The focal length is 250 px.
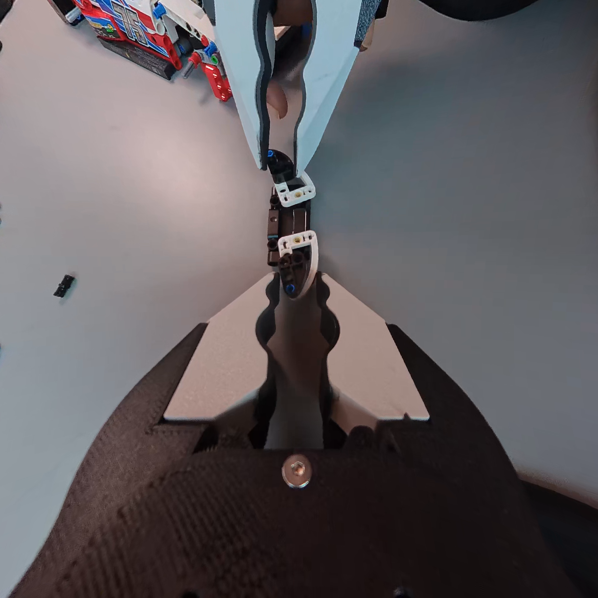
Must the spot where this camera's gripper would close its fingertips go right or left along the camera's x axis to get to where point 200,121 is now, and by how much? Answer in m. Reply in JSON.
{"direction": "left", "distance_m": 0.080}

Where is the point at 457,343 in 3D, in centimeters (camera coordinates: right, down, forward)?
(8.7, 2.4, 13.8)

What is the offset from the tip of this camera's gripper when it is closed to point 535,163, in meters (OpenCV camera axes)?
(0.153, -0.073, 0.009)

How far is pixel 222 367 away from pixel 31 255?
213 millimetres

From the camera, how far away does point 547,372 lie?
12.9 cm

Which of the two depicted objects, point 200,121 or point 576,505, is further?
point 200,121

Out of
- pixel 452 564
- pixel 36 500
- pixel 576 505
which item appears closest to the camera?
pixel 452 564

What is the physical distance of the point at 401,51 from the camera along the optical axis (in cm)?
20.2

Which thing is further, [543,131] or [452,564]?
[543,131]

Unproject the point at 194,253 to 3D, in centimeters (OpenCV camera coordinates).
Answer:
(-7.2, -3.1, 17.2)

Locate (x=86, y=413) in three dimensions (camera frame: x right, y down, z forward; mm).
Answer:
(-126, 68, 149)

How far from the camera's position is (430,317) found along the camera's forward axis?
14.3 cm

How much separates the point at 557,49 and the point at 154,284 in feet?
1.101

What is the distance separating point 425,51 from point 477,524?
29.0cm

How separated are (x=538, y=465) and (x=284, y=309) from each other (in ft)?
0.481

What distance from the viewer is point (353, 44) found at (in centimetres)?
11.5

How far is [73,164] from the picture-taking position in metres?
0.207

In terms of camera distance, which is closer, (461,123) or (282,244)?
(282,244)

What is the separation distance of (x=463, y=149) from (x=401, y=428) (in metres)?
0.193

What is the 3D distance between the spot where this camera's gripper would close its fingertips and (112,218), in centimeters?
15.1

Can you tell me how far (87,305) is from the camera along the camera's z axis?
6.68 inches

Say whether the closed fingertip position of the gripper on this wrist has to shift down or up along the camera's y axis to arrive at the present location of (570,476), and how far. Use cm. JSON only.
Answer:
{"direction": "down", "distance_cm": 9.7}

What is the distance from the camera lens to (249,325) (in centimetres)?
9.4

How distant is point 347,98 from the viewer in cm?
19.4

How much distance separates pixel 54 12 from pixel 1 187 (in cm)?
22.8

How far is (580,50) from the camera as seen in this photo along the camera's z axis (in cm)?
18.2

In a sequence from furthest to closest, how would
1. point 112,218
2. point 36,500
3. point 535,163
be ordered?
point 112,218 > point 535,163 > point 36,500
